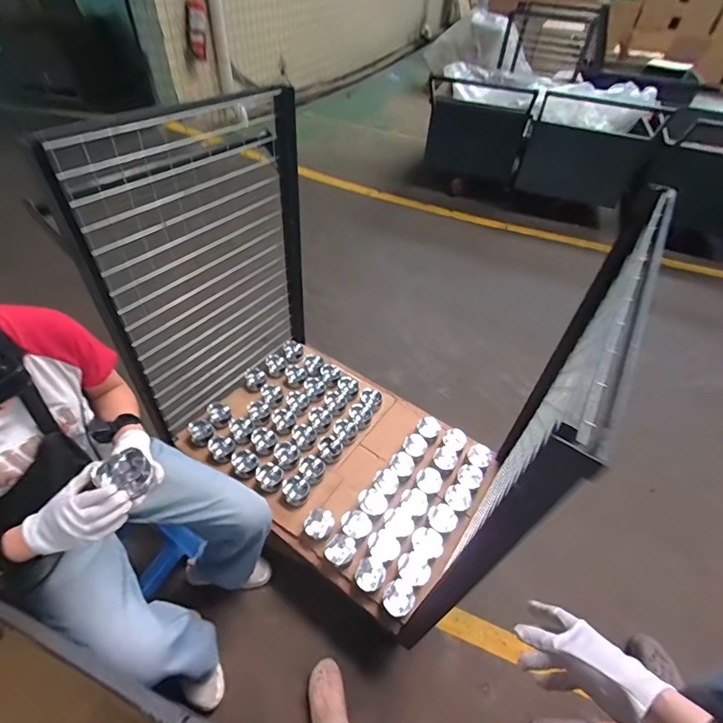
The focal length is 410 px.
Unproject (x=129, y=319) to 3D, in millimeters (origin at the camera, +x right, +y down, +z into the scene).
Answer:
(-604, -111, 1076)

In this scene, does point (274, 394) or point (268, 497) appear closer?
point (268, 497)

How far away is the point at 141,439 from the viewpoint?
837mm

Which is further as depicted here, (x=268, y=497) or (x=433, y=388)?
(x=433, y=388)

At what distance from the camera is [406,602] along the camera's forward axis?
1.085 m

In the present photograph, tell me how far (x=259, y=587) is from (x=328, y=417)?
583mm

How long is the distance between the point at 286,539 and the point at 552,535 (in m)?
0.966

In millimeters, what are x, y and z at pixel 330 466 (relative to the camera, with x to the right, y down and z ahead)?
(-103, 351, 1387)

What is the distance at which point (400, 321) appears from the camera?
203.3cm

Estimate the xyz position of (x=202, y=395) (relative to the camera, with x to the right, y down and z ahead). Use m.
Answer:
(-0.557, 0.119, 1.449)

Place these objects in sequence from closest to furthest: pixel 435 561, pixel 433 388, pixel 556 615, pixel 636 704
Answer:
pixel 636 704 < pixel 556 615 < pixel 435 561 < pixel 433 388

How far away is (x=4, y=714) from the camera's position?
791 mm

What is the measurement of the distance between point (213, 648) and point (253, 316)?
104.8cm

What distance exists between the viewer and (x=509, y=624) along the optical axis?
1.344 metres

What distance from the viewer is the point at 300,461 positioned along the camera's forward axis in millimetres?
1369

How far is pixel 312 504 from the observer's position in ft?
4.263

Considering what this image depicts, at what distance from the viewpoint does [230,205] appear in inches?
47.19

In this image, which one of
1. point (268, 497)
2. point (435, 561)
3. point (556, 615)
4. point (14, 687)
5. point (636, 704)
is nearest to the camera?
point (636, 704)

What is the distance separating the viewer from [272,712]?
1.114 metres

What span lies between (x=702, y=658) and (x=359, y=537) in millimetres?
1239

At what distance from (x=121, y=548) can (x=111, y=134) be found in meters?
0.897

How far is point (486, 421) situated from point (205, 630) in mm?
1204

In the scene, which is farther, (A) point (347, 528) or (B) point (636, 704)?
(A) point (347, 528)
